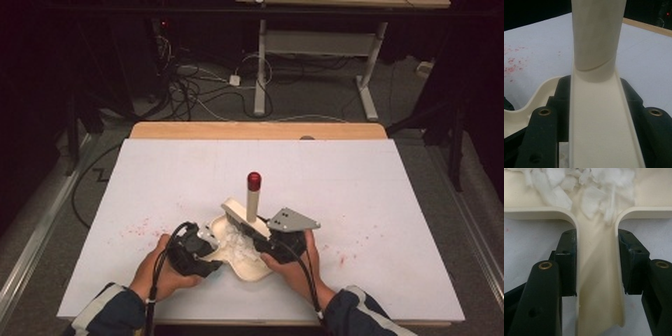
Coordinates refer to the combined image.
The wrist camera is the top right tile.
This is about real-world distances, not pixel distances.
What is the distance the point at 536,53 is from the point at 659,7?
1.694 metres

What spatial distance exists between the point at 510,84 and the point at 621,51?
20.9 cm

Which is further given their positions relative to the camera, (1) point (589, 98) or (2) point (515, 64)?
(2) point (515, 64)

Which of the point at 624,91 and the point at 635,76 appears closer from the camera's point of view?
the point at 624,91

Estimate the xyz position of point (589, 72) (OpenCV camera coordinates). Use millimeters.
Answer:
(1, -7, 92)

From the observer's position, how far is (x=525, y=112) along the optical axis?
15.6 centimetres

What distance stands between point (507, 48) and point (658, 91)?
0.953 ft

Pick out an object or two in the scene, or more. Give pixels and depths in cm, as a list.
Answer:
- flat cream brush [602, 122]: 7.3 cm

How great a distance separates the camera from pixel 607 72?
9.3 cm

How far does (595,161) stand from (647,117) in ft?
0.101

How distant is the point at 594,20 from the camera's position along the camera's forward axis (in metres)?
0.071

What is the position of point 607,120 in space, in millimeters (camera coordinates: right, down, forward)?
(9, 18, 74)

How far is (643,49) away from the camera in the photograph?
1.017 ft

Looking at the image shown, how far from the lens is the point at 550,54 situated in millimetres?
286

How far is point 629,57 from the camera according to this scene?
28.5cm

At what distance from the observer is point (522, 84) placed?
220 millimetres

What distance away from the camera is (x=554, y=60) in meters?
0.270
